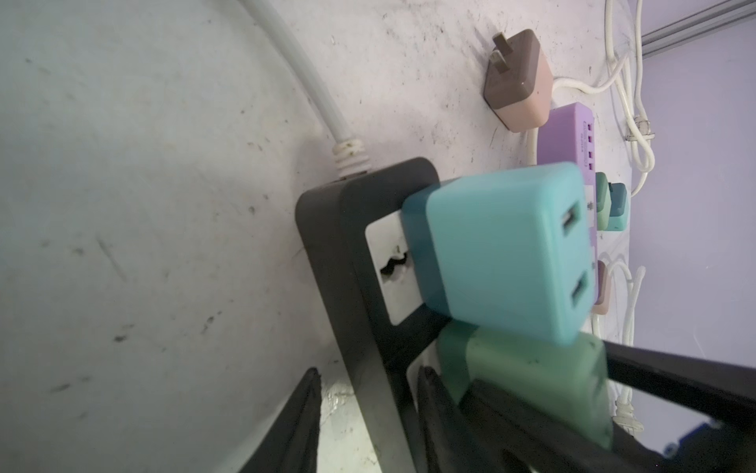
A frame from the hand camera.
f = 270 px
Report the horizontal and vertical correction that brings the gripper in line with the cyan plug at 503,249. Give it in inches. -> 1.3 inches to the right, 2.2 inches up.
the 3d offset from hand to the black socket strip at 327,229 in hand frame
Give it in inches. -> 0.5 inches to the left, 2.0 inches up, 0.6 inches forward.
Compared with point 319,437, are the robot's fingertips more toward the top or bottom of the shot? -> Top.
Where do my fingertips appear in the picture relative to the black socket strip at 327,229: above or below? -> Below.
